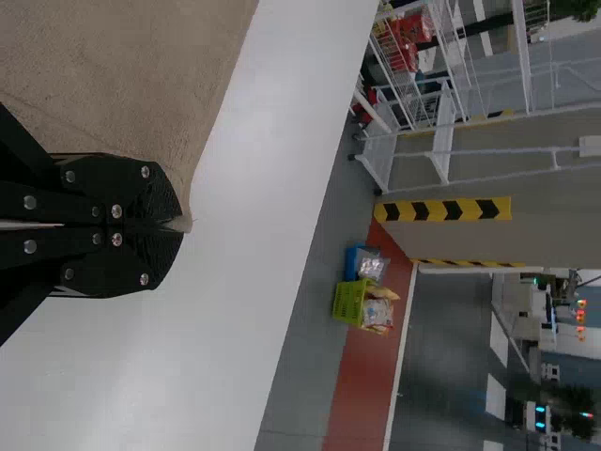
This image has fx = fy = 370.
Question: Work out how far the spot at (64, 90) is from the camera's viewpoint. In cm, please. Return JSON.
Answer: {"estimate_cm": 23.8}

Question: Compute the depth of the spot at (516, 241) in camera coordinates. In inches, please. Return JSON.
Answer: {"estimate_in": 87.0}

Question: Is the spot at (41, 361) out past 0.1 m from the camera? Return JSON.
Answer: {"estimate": true}

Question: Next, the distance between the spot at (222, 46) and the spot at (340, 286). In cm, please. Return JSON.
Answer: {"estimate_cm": 176.0}

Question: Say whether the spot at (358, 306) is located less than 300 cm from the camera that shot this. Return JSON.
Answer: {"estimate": true}

